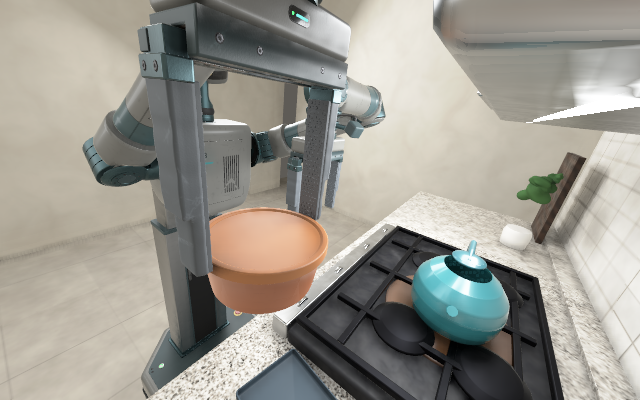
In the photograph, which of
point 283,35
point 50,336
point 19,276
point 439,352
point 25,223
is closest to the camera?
point 283,35

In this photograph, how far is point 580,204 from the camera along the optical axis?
45.83 inches

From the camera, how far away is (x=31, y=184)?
190.3cm

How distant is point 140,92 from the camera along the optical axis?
0.45 m

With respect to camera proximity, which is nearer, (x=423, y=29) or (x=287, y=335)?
(x=287, y=335)

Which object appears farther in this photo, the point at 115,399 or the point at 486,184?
the point at 486,184

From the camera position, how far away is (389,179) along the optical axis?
9.514 ft

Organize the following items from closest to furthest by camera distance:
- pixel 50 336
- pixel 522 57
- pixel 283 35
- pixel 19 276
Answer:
pixel 522 57
pixel 283 35
pixel 50 336
pixel 19 276

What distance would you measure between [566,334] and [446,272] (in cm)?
47.7

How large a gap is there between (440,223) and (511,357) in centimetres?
83.0

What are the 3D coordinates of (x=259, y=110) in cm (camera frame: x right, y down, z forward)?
(-86.7, -128.3, 340.8)

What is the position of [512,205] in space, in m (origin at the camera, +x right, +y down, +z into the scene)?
(1.814, 0.052, 2.239)

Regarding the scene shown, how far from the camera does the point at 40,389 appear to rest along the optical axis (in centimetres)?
115.8

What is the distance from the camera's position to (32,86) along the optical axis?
1.76 m

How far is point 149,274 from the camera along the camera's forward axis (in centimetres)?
193.7

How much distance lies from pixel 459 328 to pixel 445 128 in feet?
7.75

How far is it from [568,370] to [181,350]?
4.592ft

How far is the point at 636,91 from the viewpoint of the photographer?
0.359 ft

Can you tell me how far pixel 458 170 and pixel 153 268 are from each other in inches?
117.74

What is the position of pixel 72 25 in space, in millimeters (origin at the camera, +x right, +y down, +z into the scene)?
(-1897, -1338, 1822)

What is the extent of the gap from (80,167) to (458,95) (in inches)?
138.91

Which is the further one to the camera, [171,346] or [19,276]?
[19,276]

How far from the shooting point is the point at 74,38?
1849 mm
